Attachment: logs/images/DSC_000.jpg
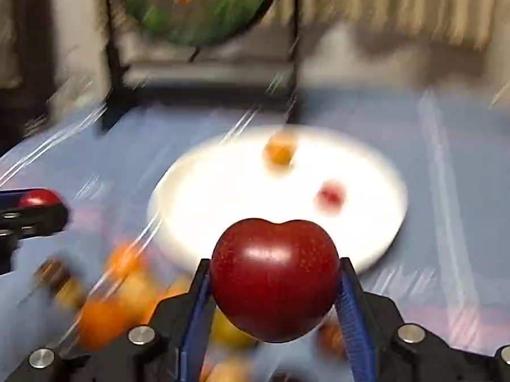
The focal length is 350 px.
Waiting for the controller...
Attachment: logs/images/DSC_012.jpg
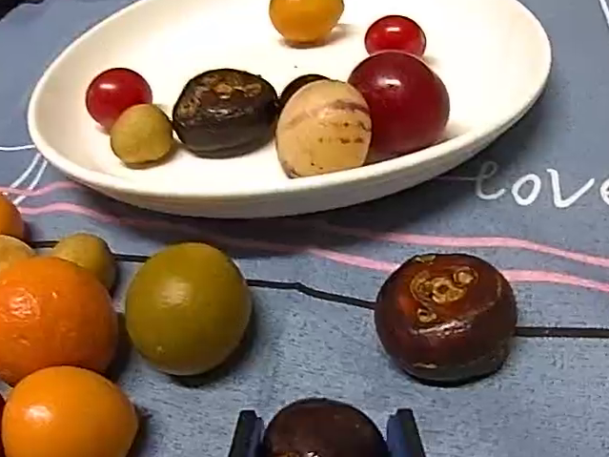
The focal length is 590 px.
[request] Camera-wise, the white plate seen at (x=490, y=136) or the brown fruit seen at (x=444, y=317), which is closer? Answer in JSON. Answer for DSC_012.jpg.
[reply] {"value": "brown fruit"}
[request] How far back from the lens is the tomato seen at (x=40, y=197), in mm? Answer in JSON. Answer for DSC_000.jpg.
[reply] {"value_mm": 191}
